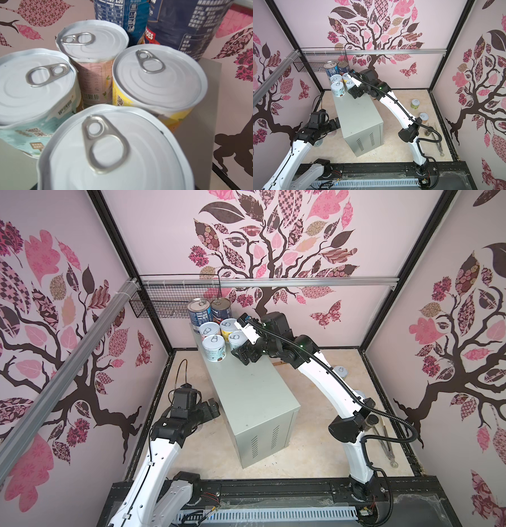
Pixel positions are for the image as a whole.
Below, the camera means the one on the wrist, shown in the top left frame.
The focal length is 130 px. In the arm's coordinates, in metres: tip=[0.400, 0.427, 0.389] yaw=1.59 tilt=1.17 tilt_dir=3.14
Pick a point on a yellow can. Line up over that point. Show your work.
Yellow can: pixel (158, 83)
Going straight down, the gripper lands at: (111, 178)
Offset right in the picture ~ 0.037 m
Offset up in the picture ~ 0.055 m
Picture right, in the arm's axes = (cos(yaw), sin(yaw)) = (cos(1.59), sin(1.59)) = (-0.019, 1.000)
Picture up, in the arm's axes = (-sin(yaw), cos(yaw)) = (-1.000, -0.019)
Move = offset right * picture right + offset up * picture up = 0.037 * (-0.019, 1.000) + 0.055 * (-1.000, -0.019) = (-0.056, 0.036) m
Target = tip + move = (0.400, 0.427) + (-0.056, 0.036) = (0.344, 0.463) m
Distance to move = sqrt((-0.056)**2 + 0.036**2) = 0.067 m
Lined up already (within 0.02 m)? 0.067 >= 0.02, so no
